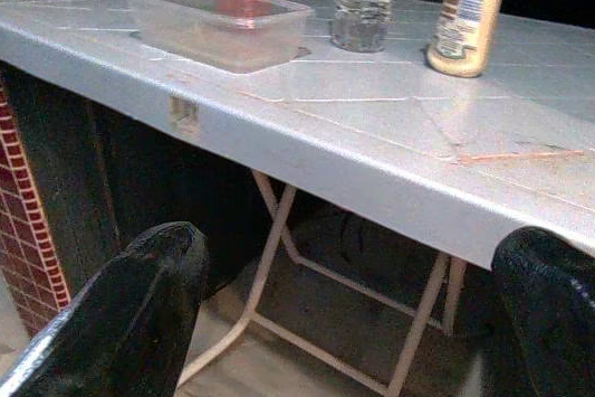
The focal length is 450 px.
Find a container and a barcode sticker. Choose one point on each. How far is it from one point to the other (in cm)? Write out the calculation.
Container: at (228, 28), depth: about 37.7 cm
Barcode sticker: at (461, 17), depth: about 41.1 cm
Difference across the image: about 20.8 cm
Depth difference = 41.1 - 37.7 = 3.4 cm
Distance = sqrt(difference across the image^2 + depth difference^2) = sqrt(20.8^2 + 3.4^2) = 21.1 cm
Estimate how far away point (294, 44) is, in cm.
43.4
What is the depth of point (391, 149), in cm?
28.4
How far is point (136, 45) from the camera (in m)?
0.442
